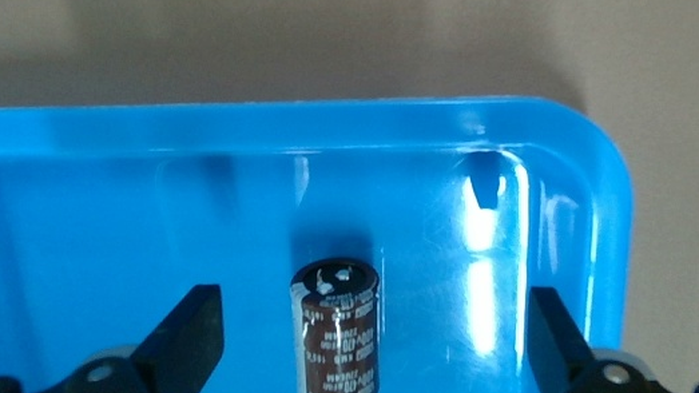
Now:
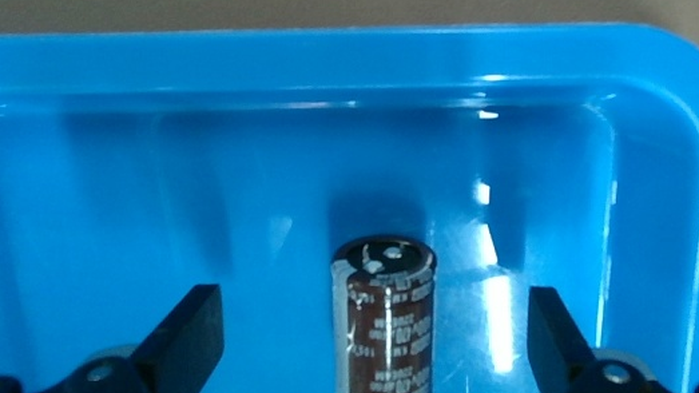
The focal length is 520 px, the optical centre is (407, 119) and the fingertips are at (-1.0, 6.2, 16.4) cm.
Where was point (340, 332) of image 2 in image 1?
[298, 342]
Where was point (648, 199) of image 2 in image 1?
[552, 231]
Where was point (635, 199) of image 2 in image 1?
[543, 231]
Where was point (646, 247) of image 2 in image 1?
[550, 269]
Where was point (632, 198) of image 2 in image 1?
[541, 229]
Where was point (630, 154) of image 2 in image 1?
[540, 193]
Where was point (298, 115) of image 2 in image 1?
[277, 162]
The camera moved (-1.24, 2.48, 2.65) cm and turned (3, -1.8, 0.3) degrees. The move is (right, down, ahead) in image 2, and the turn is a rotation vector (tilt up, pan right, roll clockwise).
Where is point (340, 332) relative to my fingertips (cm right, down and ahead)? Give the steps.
Same point in image 1: (298, 342)
Lens distortion: small
Corrected for the turn = (298, 342) rotated by (-3, 1.8, -0.3) degrees = (314, 374)
Parallax in y = 374 - 332 = 42 px
Pixels from centre = 374 - 119 = 255 px
Depth = (focal length * move down - pixels from centre * move ahead) / parallax = (520 * 2.48 - 255 * 2.65) / 42 = (1289.6 - 675.75) / 42 = 613.85 / 42 = 14.6 cm
Right of the camera = (x - centre x) * depth / focal length = (340 - 407) * 14.6 / 520 = -1.9 cm
Down from the camera = (y - centre y) * depth / focal length = (332 - 119) * 14.6 / 520 = 6.0 cm
Offset = (right, down, depth) - fingertips = (-1.9, 6.0, 14.6) - (-1.0, 6.2, 16.4) = (-0.9, -0.2, -1.8) cm
Would the fingertips close on that exact spot? yes
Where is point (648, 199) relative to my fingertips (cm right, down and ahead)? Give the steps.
Same point in image 1: (552, 231)
Lens distortion: small
Corrected for the turn = (552, 231) rotated by (-3, 1.8, -0.3) degrees = (572, 260)
Parallax in x = 572 - 648 = -76 px
Pixels from centre = 572 - 407 = 165 px
Depth = (focal length * move right - pixels from centre * move ahead) / parallax = (520 * (-1.24) - 165 * 2.65) / (-76) = (-644.8 - 437.25) / (-76) = -1082.05 / (-76) = 14.2 cm
Right of the camera = (x - centre x) * depth / focal length = (648 - 407) * 14.2 / 520 = 6.6 cm
Down from the camera = (y - centre y) * depth / focal length = (199 - 119) * 14.2 / 520 = 2.2 cm
Offset = (right, down, depth) - fingertips = (6.6, 2.2, 14.2) - (-1.0, 6.2, 16.4) = (7.6, -4.0, -2.2) cm
Would the fingertips close on that exact spot? no
